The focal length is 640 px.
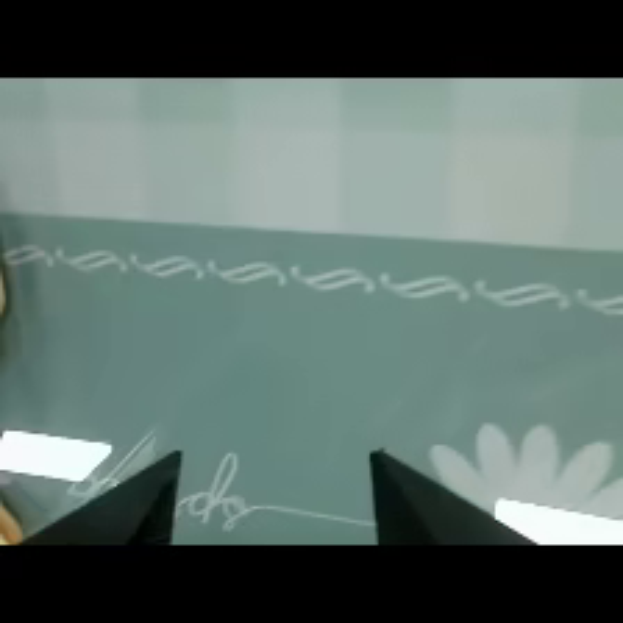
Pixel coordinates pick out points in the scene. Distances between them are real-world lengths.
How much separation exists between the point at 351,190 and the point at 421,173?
0.084 feet

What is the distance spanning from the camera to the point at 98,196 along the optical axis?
26.8cm

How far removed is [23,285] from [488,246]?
0.200 m

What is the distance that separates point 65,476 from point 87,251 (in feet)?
0.392

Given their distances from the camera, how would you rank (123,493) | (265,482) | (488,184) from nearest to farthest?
1. (123,493)
2. (488,184)
3. (265,482)

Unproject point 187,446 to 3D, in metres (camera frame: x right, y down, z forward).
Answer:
(-0.038, 0.047, 0.297)

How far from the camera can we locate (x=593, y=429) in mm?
241

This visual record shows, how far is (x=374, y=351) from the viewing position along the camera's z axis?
0.841 feet

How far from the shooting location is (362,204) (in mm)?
239

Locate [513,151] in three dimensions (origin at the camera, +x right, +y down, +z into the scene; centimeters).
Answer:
(8.4, -6.8, 22.1)

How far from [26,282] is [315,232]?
5.33 inches

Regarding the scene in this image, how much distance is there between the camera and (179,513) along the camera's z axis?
12.39 inches

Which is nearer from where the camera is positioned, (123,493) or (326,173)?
(123,493)

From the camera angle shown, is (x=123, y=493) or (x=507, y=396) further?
(x=507, y=396)

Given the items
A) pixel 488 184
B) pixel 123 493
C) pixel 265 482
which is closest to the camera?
pixel 123 493

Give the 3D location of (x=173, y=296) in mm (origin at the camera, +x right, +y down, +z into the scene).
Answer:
(-41, -21, 272)

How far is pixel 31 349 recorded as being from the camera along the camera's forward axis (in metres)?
0.300

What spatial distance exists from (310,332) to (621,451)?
4.96 inches

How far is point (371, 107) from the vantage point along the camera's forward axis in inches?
9.10

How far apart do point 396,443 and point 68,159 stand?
0.182 metres

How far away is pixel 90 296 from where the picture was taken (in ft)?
0.927

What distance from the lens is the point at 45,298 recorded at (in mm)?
289

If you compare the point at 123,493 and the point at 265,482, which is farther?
the point at 265,482
